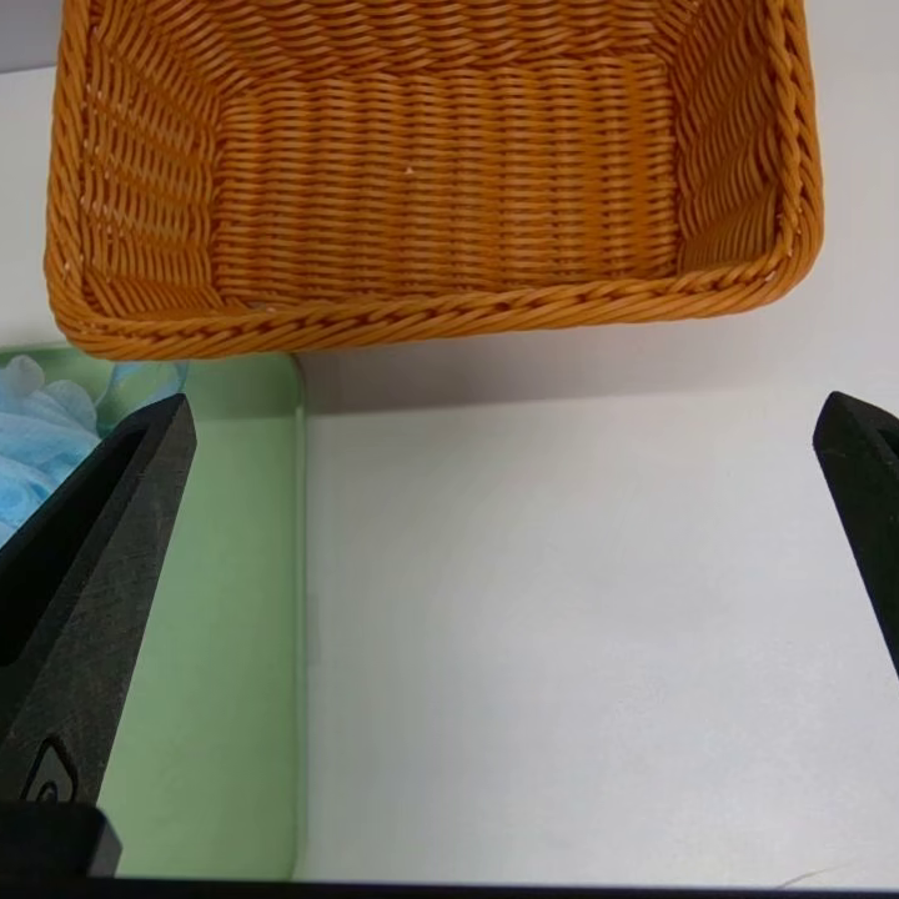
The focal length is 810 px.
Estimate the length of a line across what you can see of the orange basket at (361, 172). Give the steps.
Real span ≈ 29.6 cm
Edge pixels: (50, 179), (819, 179)
Apparent span = 819 − 50 = 769 px
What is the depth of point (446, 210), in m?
0.39
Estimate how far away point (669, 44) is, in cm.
37.4
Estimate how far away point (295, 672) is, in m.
0.37
